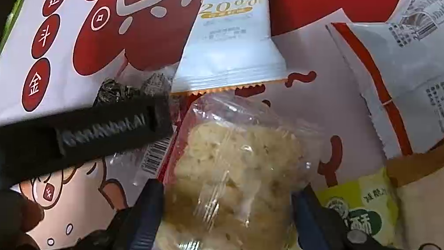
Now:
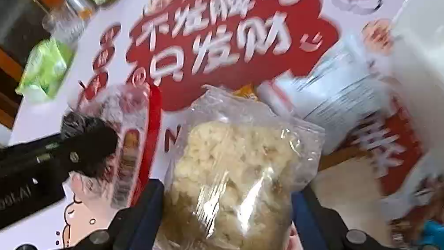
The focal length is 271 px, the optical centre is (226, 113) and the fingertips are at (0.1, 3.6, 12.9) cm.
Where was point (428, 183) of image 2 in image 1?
out of view
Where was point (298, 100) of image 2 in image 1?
[398, 61]
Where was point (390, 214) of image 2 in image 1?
out of view
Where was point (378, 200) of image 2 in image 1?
out of view
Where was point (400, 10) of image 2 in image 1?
out of view
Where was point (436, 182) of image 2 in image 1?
out of view
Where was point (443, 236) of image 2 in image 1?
out of view
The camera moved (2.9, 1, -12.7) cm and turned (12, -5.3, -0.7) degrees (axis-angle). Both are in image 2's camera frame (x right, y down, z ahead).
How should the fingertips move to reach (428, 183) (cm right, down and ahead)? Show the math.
In image 1: out of view, so can't triangulate
Estimated depth ≈ 17.9 cm
Right of the camera ≈ 17.4 cm
Down from the camera ≈ 6.1 cm
From the fingertips = (right, down, depth) - fingertips = (17.4, 6.1, 17.9) - (0.1, 3.6, 12.9) = (17.3, 2.5, 5.0) cm
Between the fingers? no
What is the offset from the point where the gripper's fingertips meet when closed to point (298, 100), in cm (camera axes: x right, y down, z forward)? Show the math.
In image 1: (398, 61)
Lens distortion: too large to triangulate
Estimated depth ≈ 23.0 cm
Right of the camera = (x - centre x) · depth / focal length = (298 - 226) · 23.0 / 271 = 6.1 cm
Down from the camera = (y - centre y) · depth / focal length = (100 - 113) · 23.0 / 271 = -1.1 cm
From the fingertips = (right, down, depth) - fingertips = (6.1, -1.1, 23.0) - (0.1, 3.6, 12.9) = (6.0, -4.7, 10.1) cm
Between the fingers? no
